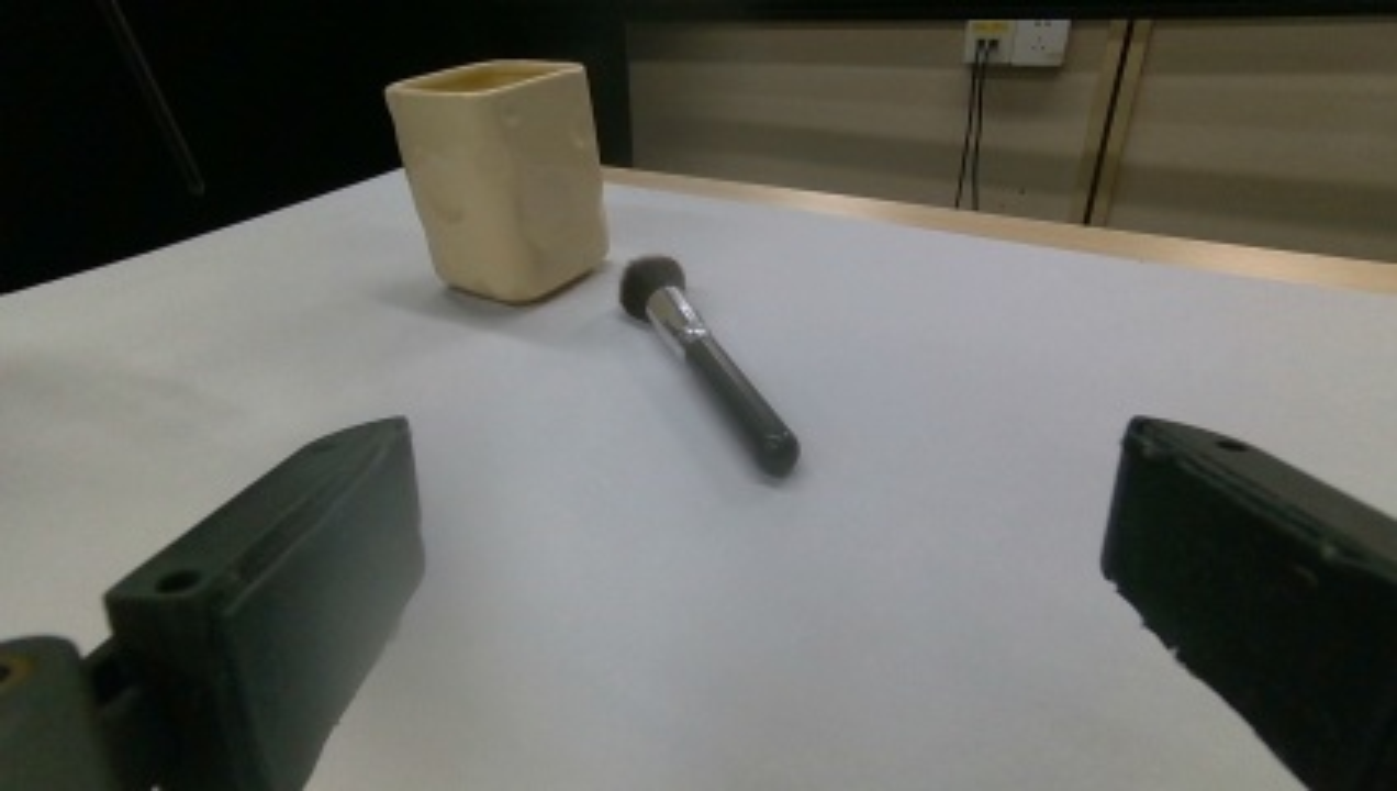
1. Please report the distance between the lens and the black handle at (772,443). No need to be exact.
25 centimeters.
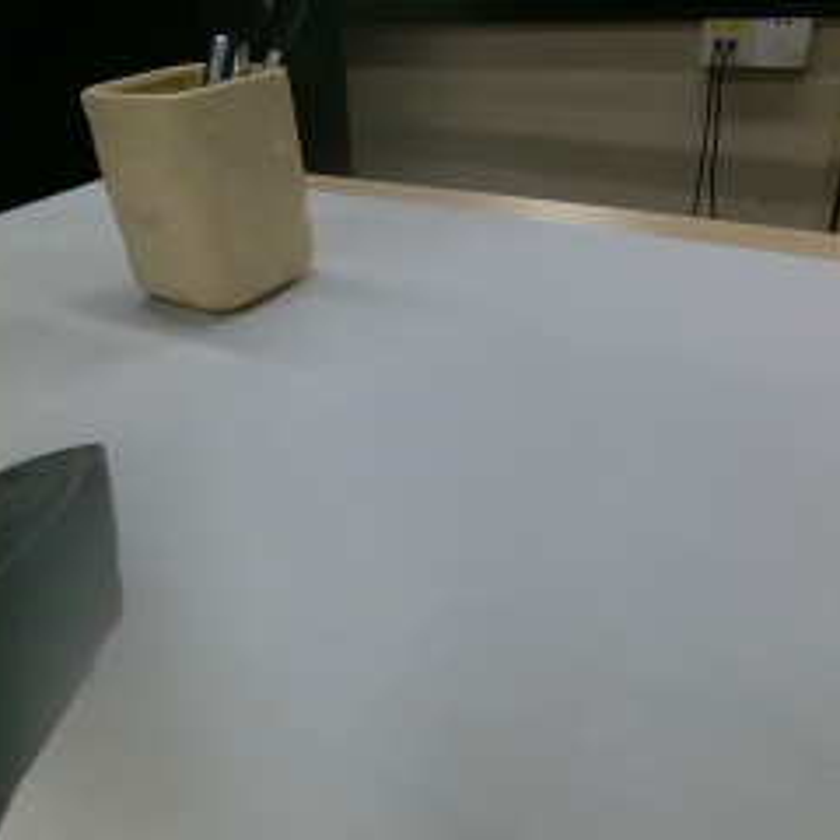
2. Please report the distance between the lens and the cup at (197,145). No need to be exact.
35 centimeters.
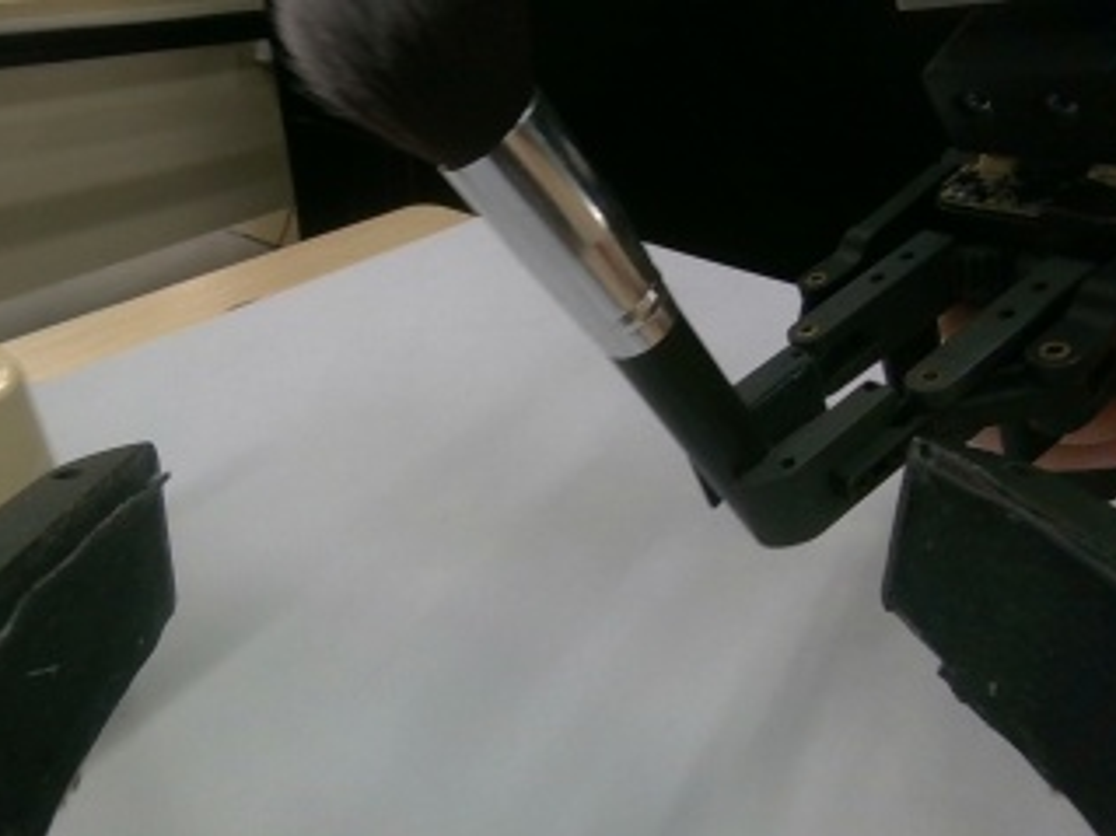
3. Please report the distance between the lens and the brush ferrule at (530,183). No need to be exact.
12 centimeters.
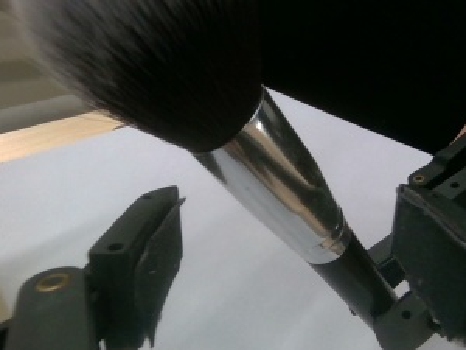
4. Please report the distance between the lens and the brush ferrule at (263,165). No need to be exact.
7 centimeters.
